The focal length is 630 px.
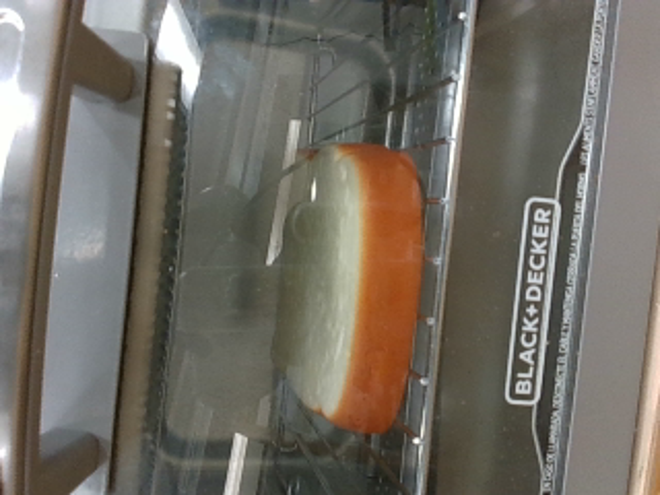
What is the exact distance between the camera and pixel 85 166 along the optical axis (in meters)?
0.181

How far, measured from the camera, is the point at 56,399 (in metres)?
0.181

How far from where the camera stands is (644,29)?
19.2cm

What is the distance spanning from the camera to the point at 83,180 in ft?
0.593

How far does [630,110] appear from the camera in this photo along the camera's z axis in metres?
0.193
